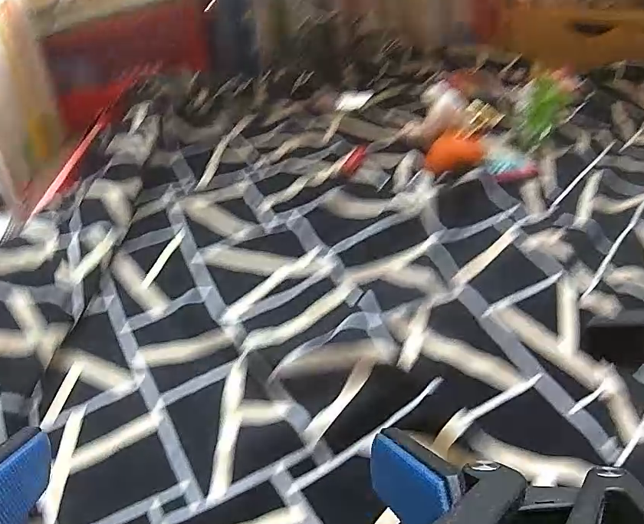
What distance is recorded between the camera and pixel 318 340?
1.167ft

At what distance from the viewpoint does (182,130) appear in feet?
2.005

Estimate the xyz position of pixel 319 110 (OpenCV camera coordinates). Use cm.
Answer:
(0.0, -17.0, 63.3)

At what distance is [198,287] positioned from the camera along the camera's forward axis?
41.6 cm

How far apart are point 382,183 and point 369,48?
269 mm

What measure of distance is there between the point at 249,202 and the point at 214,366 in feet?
0.602

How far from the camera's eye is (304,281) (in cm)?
41.0

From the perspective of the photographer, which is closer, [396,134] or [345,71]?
[396,134]

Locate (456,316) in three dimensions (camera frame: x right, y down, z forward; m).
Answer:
(0.089, 0.034, 0.371)

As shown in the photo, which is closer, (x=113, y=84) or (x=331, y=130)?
(x=331, y=130)

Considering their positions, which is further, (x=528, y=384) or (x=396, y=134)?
(x=396, y=134)

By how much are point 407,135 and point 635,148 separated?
24.6 cm

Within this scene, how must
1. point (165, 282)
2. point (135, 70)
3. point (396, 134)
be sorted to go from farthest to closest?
point (135, 70)
point (396, 134)
point (165, 282)

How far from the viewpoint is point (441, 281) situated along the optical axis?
15.54 inches

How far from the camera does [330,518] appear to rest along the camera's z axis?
27.0 cm

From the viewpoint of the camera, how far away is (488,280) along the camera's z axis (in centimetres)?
39.4

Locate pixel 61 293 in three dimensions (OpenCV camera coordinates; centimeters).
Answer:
(-18.3, 2.1, 37.9)

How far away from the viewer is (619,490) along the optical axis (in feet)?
0.279

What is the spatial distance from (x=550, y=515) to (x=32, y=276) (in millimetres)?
375

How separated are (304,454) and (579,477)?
0.153m

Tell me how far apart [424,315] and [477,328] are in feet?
0.119

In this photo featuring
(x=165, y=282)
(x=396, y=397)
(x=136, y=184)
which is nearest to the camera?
(x=396, y=397)

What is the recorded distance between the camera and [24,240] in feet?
1.267
